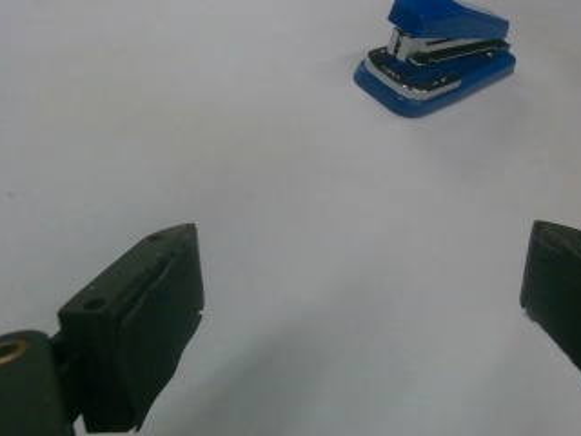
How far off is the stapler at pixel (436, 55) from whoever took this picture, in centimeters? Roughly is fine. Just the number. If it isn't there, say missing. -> 24
